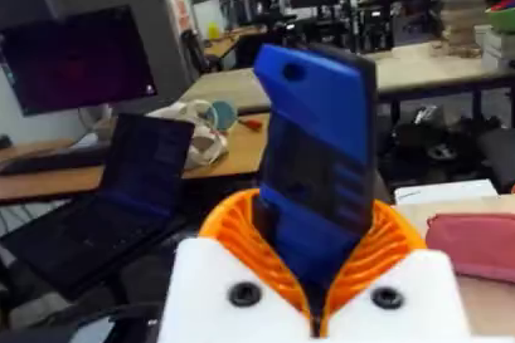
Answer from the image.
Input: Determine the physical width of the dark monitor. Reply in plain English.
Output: Something like 0.32 m.
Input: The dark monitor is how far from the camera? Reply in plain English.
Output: The depth is 1.65 m.
